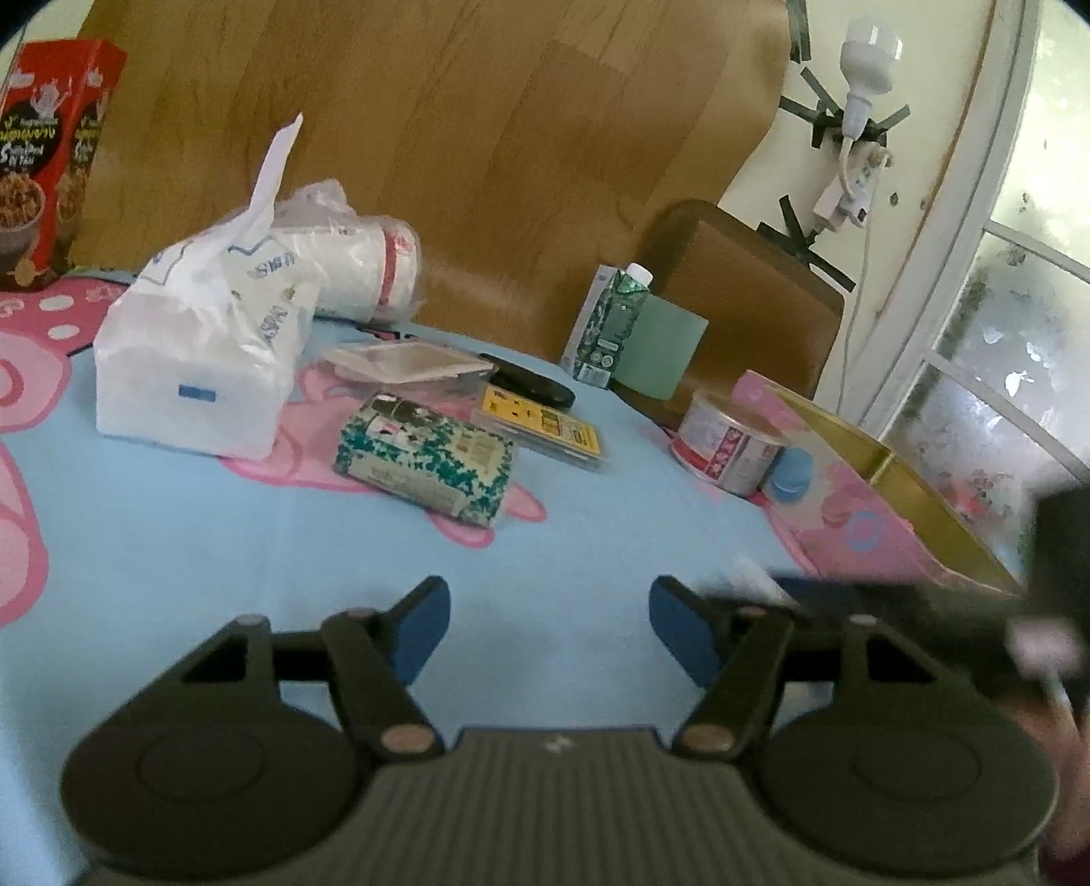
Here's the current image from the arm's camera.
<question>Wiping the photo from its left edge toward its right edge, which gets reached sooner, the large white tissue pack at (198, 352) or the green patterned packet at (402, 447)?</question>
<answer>the large white tissue pack</answer>
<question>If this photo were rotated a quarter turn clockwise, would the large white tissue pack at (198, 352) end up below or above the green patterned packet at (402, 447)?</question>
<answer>above</answer>
